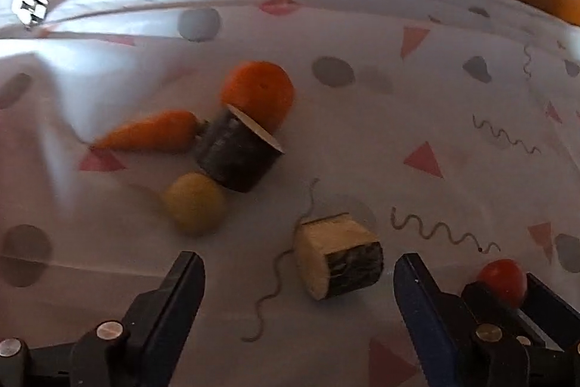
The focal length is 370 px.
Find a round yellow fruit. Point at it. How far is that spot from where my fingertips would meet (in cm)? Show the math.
Where the fingertips would meet: at (297, 254), depth ≈ 13.1 cm
Round yellow fruit: at (193, 201), depth ≈ 14.8 cm
Ahead = object depth - fingertip depth = 14.8 - 13.1 = 1.7 cm
Right of the fingertips ≈ -4.3 cm
Down from the fingertips ≈ -1.7 cm
Straight-line distance = sqrt(ahead^2 + right^2 + down^2) = sqrt(1.7^2 + (-4.3)^2 + (-1.7)^2) = 4.9 cm
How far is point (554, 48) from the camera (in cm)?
36.7
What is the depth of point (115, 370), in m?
0.064
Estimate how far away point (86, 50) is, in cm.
20.5
